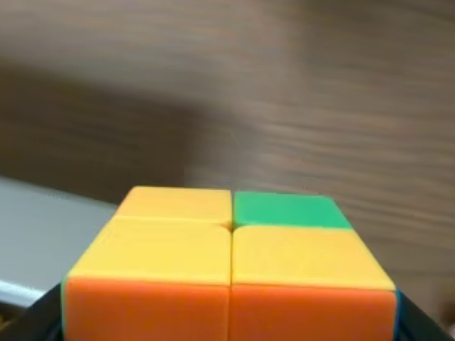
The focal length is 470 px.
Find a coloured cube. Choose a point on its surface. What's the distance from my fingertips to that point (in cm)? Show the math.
Where the fingertips would meet: pixel (225, 306), depth ~ 9.5 cm
Coloured cube: pixel (261, 207), depth ~ 10.2 cm
Forward = object depth - fingertip depth = 10.2 - 9.5 = 0.7 cm
Right of the fingertips ~ 0.8 cm
Down from the fingertips ~ -1.9 cm
Straight-line distance = sqrt(forward**2 + right**2 + down**2) = sqrt(0.7**2 + 0.8**2 + (-1.9)**2) = 2.2 cm
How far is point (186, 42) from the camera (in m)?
0.241
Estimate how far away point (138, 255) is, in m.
0.076
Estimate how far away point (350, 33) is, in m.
0.241
